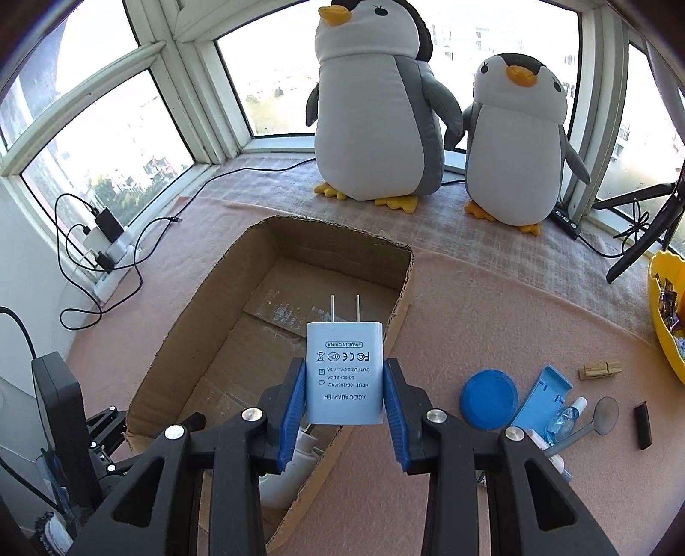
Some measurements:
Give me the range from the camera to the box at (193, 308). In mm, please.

Somewhere near 215 millimetres.

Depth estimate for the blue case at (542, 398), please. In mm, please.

It's 164 millimetres away.

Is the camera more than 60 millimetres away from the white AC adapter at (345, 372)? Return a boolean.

true

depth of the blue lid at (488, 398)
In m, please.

Close to 0.17 metres.

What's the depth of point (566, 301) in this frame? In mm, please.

Maybe 204 millimetres.

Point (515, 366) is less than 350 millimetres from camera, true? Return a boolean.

true

